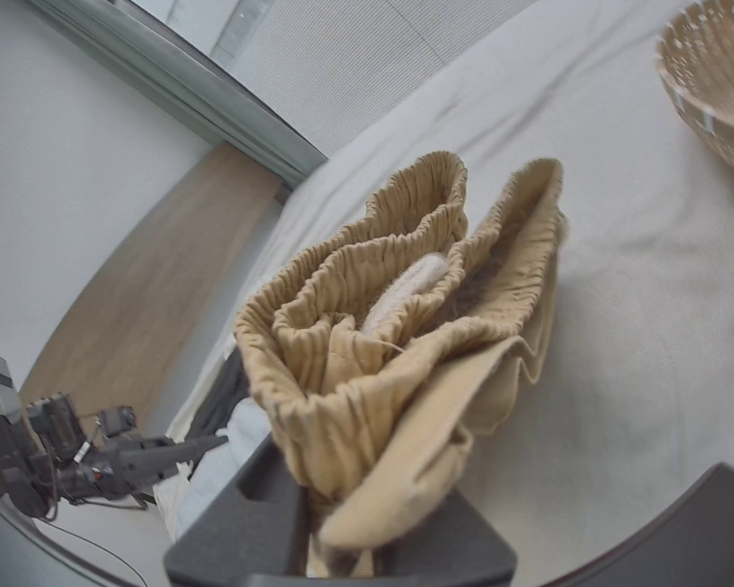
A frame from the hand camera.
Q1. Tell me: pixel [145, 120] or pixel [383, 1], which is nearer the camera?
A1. pixel [383, 1]

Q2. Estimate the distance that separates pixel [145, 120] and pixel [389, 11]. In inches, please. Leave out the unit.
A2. 48.3

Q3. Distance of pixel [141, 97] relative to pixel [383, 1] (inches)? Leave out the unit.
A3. 49.8

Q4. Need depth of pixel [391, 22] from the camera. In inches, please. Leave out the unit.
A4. 29.4

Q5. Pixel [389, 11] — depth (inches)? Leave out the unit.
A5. 28.2

